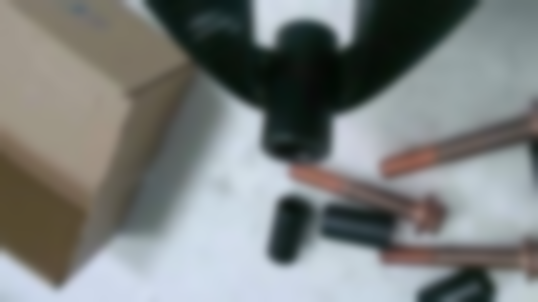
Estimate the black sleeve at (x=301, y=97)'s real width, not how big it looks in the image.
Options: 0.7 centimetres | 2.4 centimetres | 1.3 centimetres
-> 2.4 centimetres
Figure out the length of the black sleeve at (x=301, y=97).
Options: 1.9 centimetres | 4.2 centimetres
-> 4.2 centimetres
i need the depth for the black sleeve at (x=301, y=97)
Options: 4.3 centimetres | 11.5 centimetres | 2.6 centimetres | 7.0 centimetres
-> 11.5 centimetres
